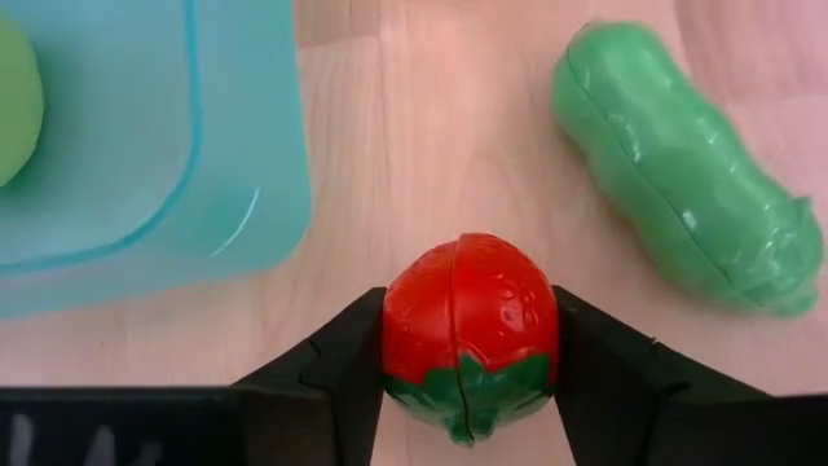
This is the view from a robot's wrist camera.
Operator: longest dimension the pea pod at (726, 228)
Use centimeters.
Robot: 8.3 centimeters end to end.
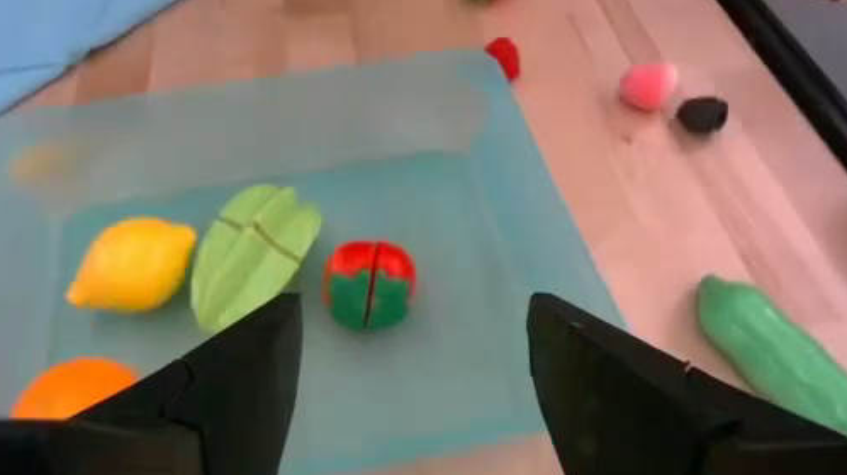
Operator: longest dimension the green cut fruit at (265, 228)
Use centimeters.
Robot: 7.8 centimeters end to end.
